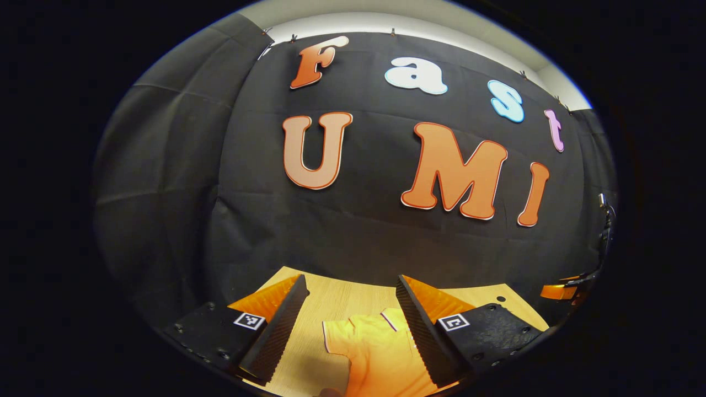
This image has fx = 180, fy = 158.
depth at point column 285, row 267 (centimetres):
71.3
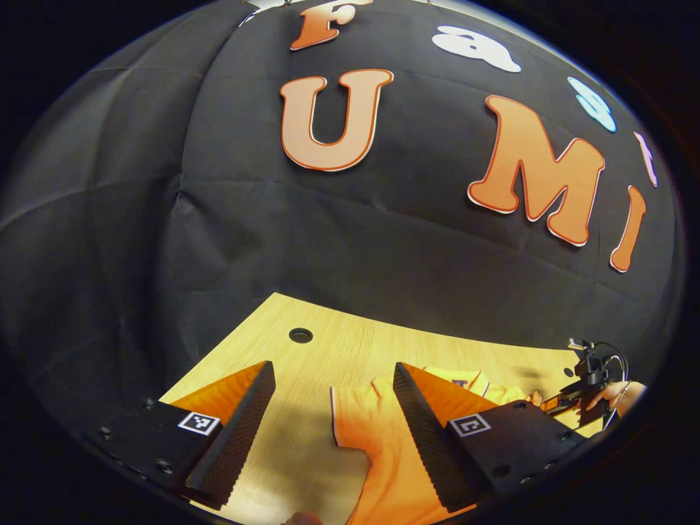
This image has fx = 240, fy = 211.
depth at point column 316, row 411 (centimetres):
31.6
